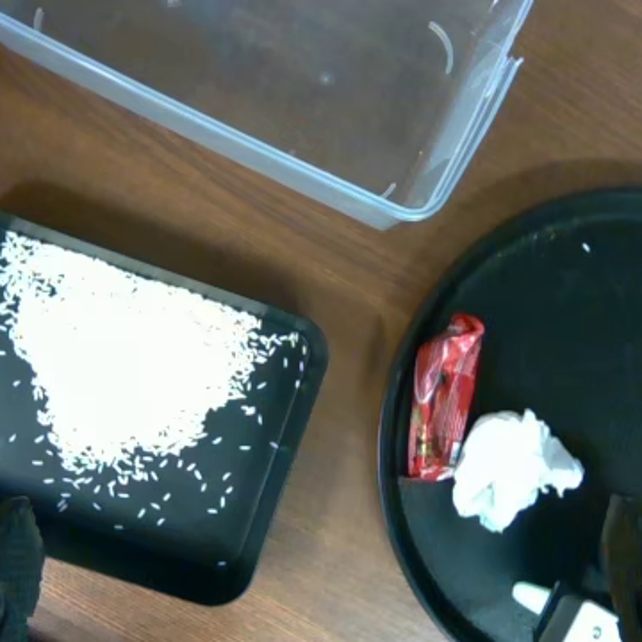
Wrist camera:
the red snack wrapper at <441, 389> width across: 36 mm
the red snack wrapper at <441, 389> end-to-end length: 113 mm
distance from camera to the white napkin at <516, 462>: 372 mm
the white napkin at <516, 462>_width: 77 mm
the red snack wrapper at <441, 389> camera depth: 383 mm
